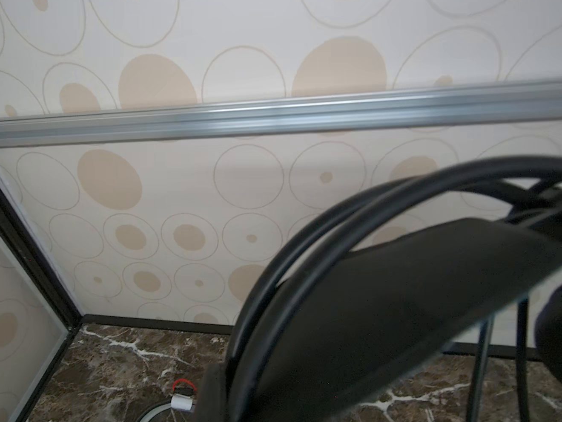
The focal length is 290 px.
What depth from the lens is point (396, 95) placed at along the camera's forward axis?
1.118ft

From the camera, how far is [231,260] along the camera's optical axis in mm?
519

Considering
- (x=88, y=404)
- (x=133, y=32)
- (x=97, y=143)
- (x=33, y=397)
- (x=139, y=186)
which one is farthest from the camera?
(x=33, y=397)

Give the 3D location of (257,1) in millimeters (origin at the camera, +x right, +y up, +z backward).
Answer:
(-27, 204, -302)

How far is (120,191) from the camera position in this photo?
1.414ft

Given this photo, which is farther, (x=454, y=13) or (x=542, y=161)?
(x=454, y=13)

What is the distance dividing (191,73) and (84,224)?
0.330 meters

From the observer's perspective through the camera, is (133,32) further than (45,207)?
No

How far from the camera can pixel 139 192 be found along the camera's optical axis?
0.433 m

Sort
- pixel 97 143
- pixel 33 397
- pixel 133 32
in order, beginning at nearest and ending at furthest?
1. pixel 133 32
2. pixel 97 143
3. pixel 33 397

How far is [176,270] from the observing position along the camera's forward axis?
0.534m

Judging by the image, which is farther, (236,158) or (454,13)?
(236,158)

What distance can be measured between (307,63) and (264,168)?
13.6 centimetres

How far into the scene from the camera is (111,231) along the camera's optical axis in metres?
0.478

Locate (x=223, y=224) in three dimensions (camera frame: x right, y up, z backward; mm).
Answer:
(-99, -21, -472)

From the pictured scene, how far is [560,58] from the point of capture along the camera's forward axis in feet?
1.131

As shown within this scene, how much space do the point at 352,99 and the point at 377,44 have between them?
56mm

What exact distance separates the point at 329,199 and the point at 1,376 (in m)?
0.651

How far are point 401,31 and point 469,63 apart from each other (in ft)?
0.266

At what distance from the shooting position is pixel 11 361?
45.7 centimetres

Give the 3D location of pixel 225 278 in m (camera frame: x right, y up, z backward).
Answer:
(-0.111, -0.124, -0.545)

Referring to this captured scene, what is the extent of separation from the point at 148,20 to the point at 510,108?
1.299ft

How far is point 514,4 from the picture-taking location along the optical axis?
0.316 meters
